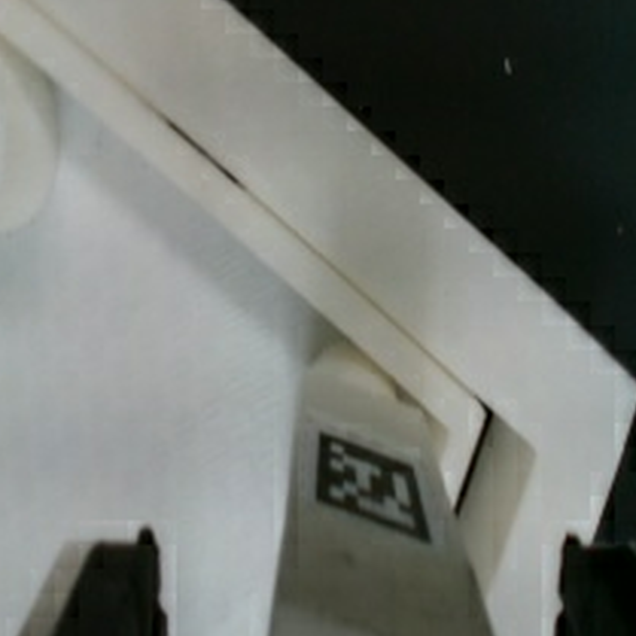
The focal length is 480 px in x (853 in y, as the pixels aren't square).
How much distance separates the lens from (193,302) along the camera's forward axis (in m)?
0.148

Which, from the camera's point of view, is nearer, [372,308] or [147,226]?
[372,308]

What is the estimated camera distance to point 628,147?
5.54 inches

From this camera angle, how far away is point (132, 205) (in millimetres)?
146

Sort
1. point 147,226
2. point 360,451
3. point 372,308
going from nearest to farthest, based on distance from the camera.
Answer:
1. point 360,451
2. point 372,308
3. point 147,226

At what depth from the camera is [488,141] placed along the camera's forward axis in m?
0.142

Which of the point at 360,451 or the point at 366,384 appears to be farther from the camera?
the point at 366,384

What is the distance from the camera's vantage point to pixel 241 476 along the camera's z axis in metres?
0.153

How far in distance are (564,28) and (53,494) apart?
175 millimetres

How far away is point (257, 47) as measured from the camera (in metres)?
0.115

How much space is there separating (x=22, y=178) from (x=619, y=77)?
17.1cm

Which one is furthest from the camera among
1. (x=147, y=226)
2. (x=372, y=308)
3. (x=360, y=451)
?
(x=147, y=226)

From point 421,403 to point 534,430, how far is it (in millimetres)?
29

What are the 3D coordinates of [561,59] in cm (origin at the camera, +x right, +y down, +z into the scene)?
(7.1, -4.2, 13.9)

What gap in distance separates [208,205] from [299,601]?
0.229 feet

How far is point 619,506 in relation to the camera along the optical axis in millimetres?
152

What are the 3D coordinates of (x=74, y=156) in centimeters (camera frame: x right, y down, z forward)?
(-7.2, -2.7, 14.5)

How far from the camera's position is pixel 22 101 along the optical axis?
0.418 ft

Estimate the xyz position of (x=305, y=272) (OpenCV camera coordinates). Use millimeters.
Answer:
(-3, -6, 120)

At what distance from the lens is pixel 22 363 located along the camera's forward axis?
0.495 ft

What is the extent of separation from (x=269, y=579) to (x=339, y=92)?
0.089 meters

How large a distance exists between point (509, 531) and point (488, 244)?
4.3cm

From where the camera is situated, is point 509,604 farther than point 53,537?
No
